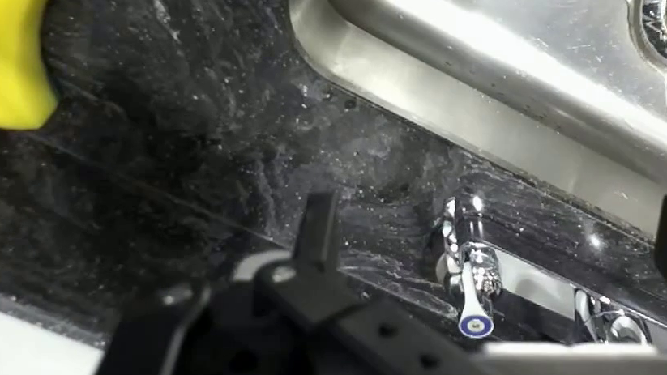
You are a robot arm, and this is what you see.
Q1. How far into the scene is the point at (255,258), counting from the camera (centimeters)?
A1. The depth is 36.8 centimeters.

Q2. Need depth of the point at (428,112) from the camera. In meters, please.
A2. 0.365 meters.

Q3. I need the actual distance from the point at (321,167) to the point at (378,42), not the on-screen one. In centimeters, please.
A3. About 10.5 centimeters, straight-line.

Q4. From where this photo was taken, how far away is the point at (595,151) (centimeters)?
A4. It's 42.5 centimeters away.

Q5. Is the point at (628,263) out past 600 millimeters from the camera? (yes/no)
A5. no

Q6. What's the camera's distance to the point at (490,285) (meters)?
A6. Looks like 0.327 meters.

